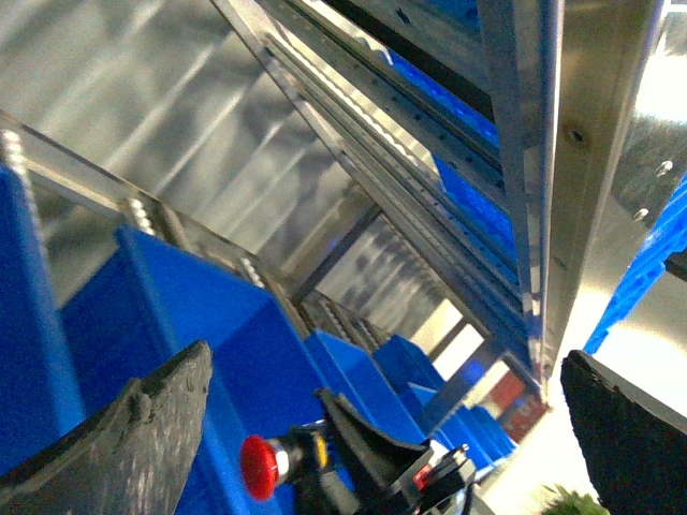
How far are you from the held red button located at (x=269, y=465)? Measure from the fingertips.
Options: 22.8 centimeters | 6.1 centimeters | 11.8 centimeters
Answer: 22.8 centimeters
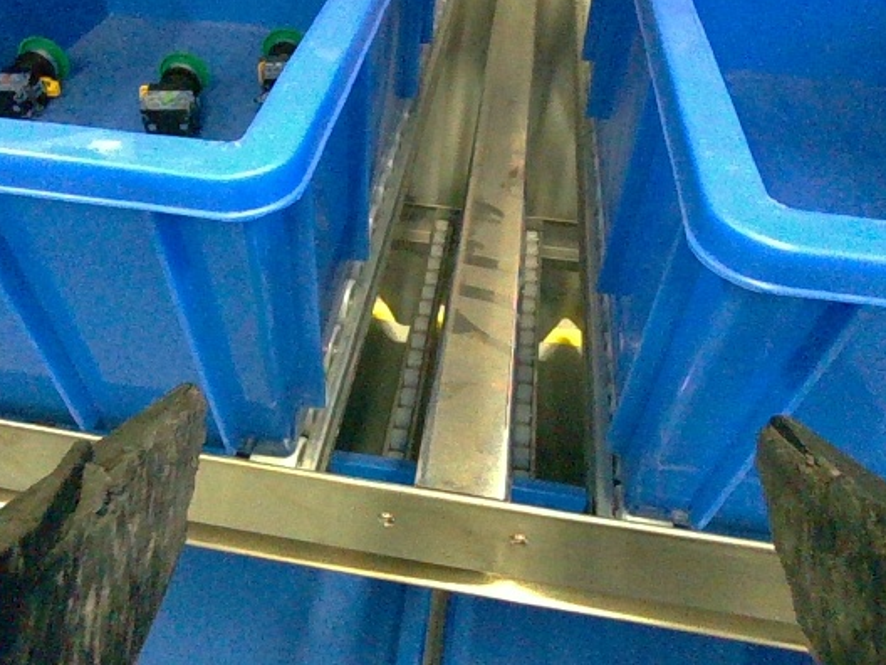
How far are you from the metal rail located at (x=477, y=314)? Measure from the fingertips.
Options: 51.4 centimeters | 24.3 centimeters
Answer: 24.3 centimeters
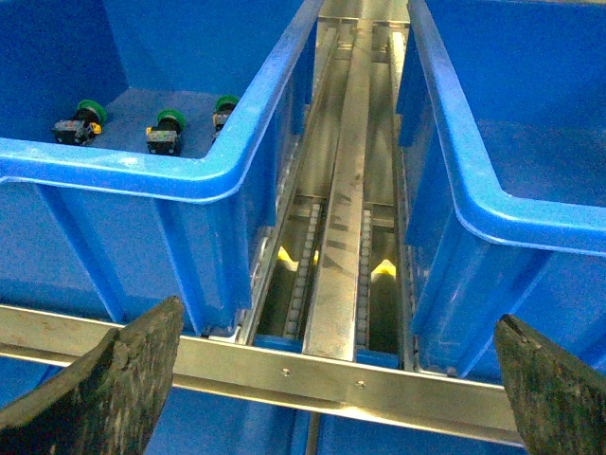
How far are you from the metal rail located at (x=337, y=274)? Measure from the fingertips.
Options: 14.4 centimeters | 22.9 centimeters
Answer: 22.9 centimeters
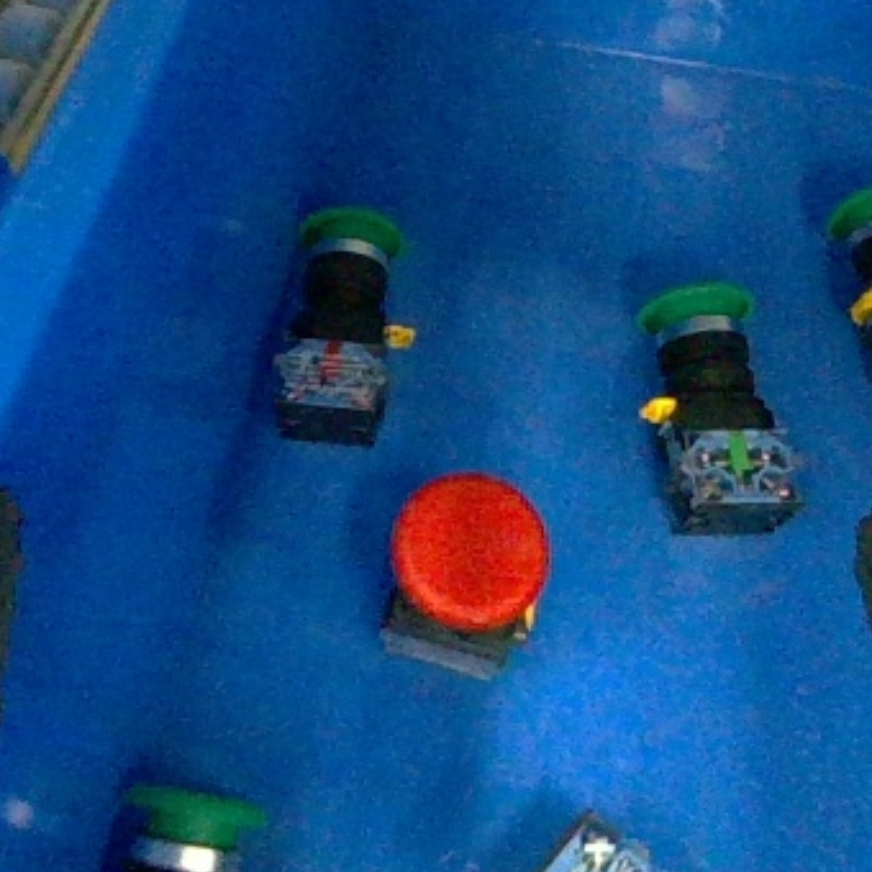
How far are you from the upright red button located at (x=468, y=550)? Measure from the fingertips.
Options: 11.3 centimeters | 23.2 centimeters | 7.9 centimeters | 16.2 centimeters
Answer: 16.2 centimeters
